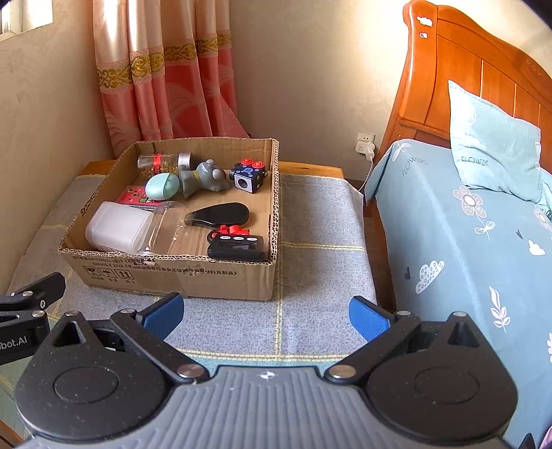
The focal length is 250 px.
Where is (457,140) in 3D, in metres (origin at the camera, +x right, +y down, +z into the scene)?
(0.708, -0.351, 0.707)

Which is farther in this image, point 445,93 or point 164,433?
point 445,93

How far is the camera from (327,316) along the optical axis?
0.918ft

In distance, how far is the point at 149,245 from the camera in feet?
0.924

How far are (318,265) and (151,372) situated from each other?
291 millimetres

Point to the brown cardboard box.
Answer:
[173,273]

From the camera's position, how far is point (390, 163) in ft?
2.891

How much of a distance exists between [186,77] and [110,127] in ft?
0.824

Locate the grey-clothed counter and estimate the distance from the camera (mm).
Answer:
[317,269], 321 mm

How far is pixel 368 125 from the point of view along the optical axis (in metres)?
1.020

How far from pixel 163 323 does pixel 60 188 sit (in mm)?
494

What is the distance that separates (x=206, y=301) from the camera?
0.282m

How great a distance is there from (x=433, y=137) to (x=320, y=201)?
78.7cm

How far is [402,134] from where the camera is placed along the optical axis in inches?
33.12

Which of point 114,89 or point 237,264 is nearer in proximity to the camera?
point 237,264

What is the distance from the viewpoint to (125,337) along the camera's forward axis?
0.227 feet

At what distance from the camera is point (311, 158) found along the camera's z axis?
1.177 meters

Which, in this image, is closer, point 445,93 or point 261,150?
point 261,150

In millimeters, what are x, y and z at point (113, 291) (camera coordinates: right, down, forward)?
(-195, 71, 281)
